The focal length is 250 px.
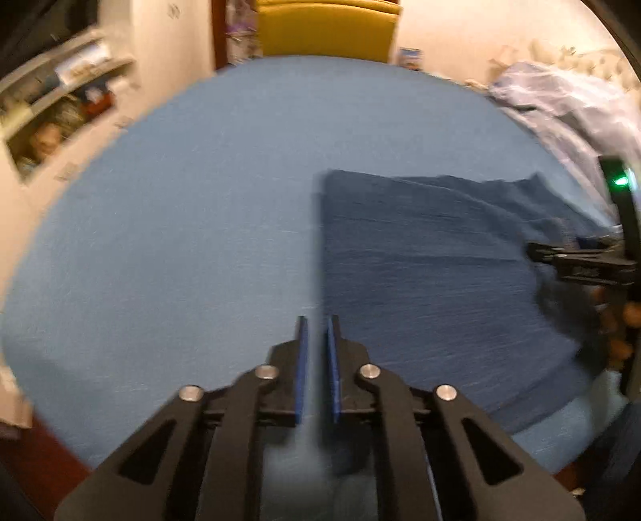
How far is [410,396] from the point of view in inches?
2.66

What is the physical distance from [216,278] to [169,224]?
3.34 inches

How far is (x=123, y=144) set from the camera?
12.36 inches

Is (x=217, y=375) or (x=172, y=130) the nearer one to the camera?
(x=217, y=375)

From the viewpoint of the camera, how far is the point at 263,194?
22.6cm

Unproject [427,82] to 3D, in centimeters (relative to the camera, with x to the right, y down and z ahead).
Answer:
(46.5, -77.6, 77.3)

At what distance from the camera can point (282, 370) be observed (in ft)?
0.285

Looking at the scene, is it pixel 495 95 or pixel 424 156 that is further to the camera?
pixel 495 95

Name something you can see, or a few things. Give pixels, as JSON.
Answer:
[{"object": "mustard-yellow chair", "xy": [327, 29]}]

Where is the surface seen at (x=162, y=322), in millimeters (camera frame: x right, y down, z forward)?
(-110, 41, 146)

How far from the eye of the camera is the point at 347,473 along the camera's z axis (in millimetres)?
101

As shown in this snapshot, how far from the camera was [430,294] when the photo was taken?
0.541 ft

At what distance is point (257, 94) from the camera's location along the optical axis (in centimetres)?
43.1

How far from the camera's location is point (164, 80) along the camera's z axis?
118.6cm

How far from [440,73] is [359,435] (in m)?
2.592

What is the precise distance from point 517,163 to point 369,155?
0.374m

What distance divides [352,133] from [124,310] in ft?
1.136

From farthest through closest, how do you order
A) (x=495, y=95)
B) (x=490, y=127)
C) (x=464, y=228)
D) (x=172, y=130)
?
1. (x=495, y=95)
2. (x=490, y=127)
3. (x=172, y=130)
4. (x=464, y=228)
